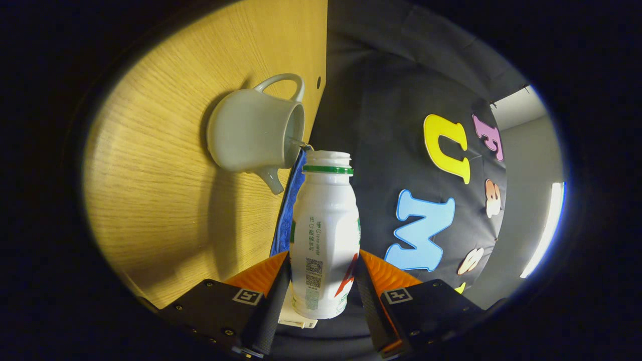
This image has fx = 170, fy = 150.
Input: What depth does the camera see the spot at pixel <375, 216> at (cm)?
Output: 48.9cm
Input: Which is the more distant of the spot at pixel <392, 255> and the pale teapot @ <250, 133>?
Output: The spot at pixel <392, 255>
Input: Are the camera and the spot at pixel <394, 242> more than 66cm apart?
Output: Nope
